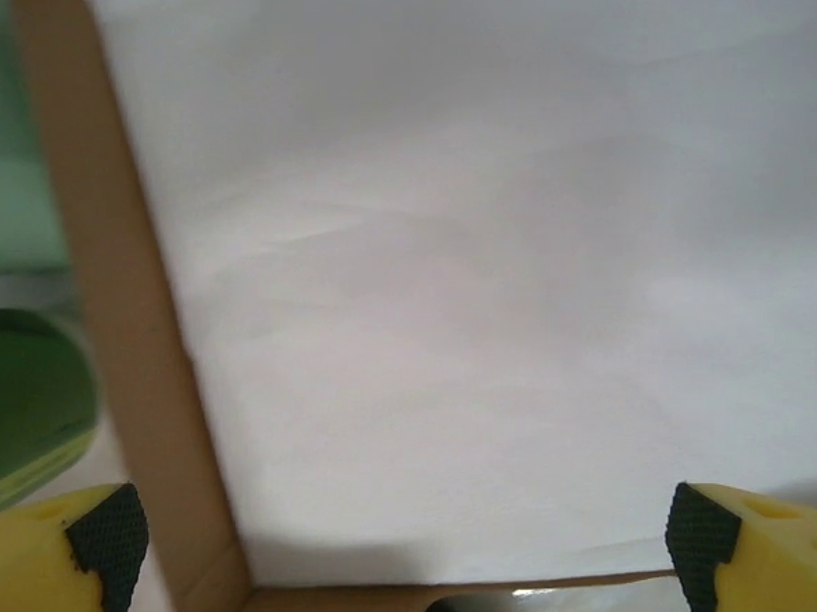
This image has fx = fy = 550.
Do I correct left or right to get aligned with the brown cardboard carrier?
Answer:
Relative to the gripper, the brown cardboard carrier is on the left.
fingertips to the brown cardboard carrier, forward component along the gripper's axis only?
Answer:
Along where the gripper points, the separation between its tips and the brown cardboard carrier is 77 mm.
